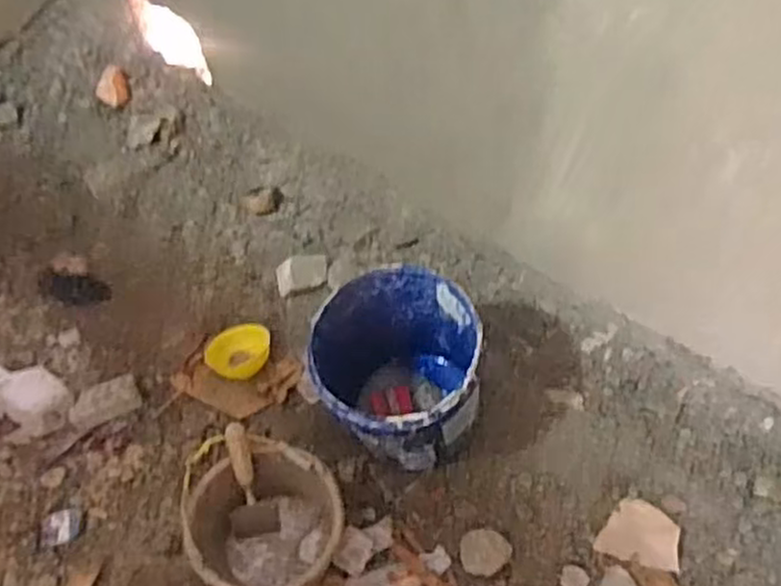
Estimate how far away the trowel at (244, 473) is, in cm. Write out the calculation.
Edge pixels: (240, 422), (250, 537)
Real size ≈ 21.0 cm
Apparent size = √((250 - 240)² + (537 - 422)²) = 115 px
Focal length ≈ 760 px
Depth = focal length · real size / apparent size = 760 · 21.0 / 115 = 138.8 cm
